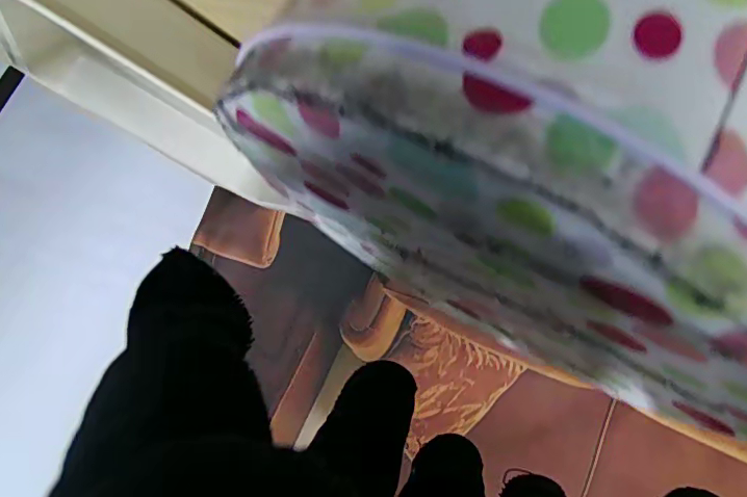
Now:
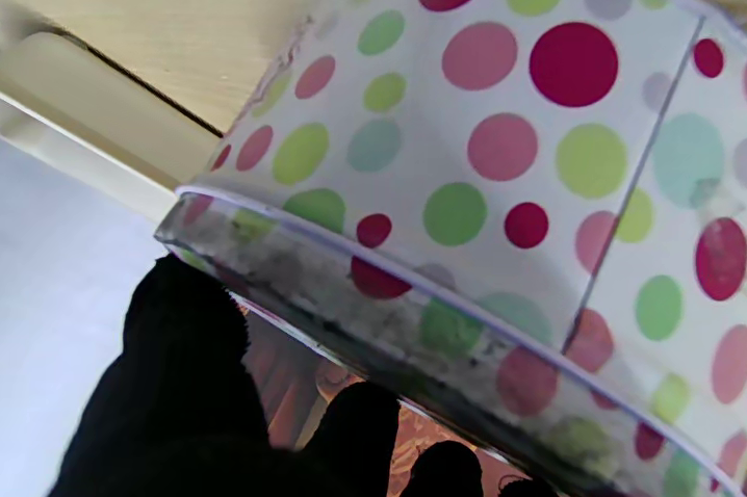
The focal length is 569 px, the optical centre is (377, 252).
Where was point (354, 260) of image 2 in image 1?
[465, 75]
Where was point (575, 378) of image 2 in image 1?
[716, 204]
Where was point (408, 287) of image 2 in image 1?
[529, 101]
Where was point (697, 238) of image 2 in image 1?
out of view
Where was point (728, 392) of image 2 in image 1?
out of view
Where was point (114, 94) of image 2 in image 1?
[146, 8]
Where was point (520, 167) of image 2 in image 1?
out of view
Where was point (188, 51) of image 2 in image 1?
out of view
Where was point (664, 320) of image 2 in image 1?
out of view
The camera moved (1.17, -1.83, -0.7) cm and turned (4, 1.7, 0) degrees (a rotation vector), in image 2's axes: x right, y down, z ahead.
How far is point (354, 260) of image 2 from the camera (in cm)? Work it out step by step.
In image 1: (465, 75)
Lens distortion: small
Without the rotation = (465, 75) rotated by (-4, -1.7, 0) degrees = (446, 118)
Disparity in y = 118 - 260 = -142 px
Pixels from centre = 118 - 252 = -134 px
Depth = (focal length * move down - pixels from centre * move ahead) / disparity = (569 * (-1.83) - (-134) * (-0.7)) / (-142) = (-1041.27 - 93.8) / (-142) = -1135.07 / (-142) = 8.0 cm
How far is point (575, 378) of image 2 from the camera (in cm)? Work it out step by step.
In image 1: (716, 204)
Lens distortion: small
Without the rotation = (716, 204) rotated by (-4, -1.7, 0) degrees = (692, 244)
Disparity in y = 244 - 378 = -134 px
Pixels from centre = 244 - 252 = -8 px
Depth = (focal length * move down - pixels from centre * move ahead) / disparity = (569 * (-1.83) - (-8) * (-0.7)) / (-134) = (-1041.27 - 5.6) / (-134) = -1046.87 / (-134) = 7.8 cm
